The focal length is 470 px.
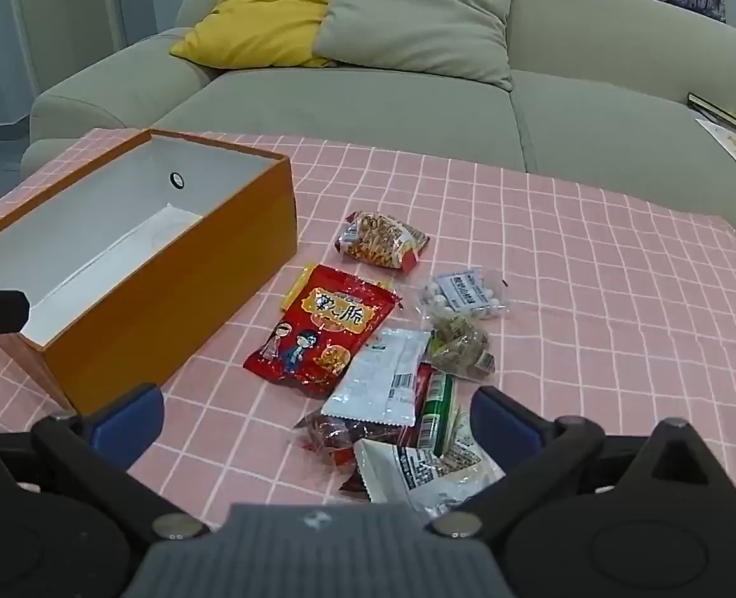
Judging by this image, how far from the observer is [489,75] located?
932 millimetres

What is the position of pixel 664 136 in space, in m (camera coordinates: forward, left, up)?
(0.795, -0.613, 0.316)

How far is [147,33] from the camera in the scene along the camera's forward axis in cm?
236.7

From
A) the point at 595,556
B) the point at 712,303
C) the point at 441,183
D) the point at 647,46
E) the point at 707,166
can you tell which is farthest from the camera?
the point at 647,46

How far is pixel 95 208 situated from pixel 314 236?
0.839 feet

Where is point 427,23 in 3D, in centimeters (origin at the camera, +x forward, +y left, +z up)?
(91.7, -14.3, 59.7)

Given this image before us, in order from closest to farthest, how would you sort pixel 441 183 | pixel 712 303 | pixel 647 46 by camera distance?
pixel 712 303 < pixel 441 183 < pixel 647 46

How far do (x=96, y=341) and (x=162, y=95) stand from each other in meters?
0.813

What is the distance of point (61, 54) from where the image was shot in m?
1.981

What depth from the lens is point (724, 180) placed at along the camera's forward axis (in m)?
0.682

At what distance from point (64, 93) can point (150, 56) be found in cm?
25.9

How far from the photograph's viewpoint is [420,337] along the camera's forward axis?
41.7 cm

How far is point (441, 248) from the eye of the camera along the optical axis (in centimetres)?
51.7

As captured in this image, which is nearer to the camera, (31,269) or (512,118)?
(31,269)

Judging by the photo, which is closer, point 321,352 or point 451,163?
point 321,352

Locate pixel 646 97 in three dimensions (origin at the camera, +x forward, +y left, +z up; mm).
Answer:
(984, -723, 494)

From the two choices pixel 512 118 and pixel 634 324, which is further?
pixel 512 118

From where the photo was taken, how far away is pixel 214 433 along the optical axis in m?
0.346

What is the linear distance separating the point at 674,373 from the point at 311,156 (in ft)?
1.811

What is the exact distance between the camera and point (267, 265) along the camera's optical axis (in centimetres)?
46.7

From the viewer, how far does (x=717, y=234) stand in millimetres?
565

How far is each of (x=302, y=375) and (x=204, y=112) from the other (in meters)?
0.675

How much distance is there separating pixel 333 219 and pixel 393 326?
0.594 feet
